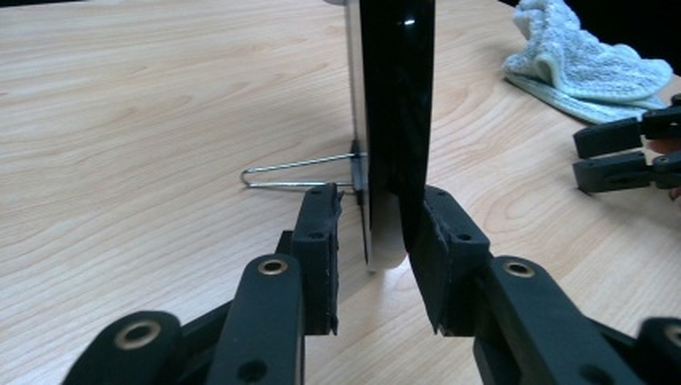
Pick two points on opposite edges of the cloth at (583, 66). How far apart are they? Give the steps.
Actual size: about 7.6 cm
Endpoints: (559, 109), (598, 42)
Size in the image = sqrt((598 - 559)^2 + (109 - 42)^2) = 78 px
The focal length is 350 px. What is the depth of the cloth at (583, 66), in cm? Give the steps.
Distance = focal length * actual size / size in the image = 350 * 7.6 / 78 = 34.1 cm
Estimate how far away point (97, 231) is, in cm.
18.7
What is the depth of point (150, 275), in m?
0.174
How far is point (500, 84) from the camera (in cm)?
35.2
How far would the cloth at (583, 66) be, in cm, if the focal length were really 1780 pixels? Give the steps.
Distance = focal length * actual size / size in the image = 1780 * 7.6 / 78 = 173.4 cm
